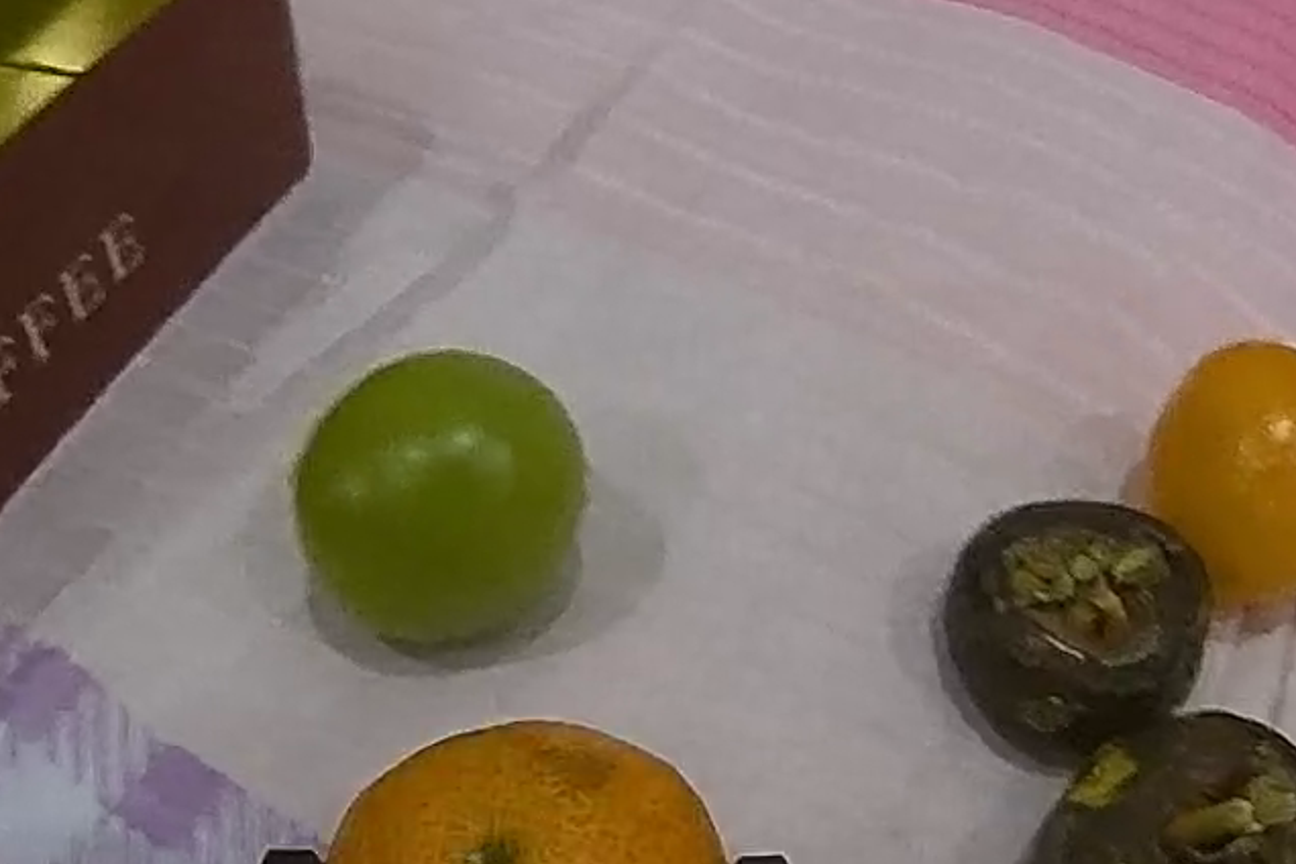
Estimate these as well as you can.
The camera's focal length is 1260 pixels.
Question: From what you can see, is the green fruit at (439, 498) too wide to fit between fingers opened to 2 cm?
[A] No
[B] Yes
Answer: [B]

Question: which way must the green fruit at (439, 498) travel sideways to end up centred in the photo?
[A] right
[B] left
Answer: [A]

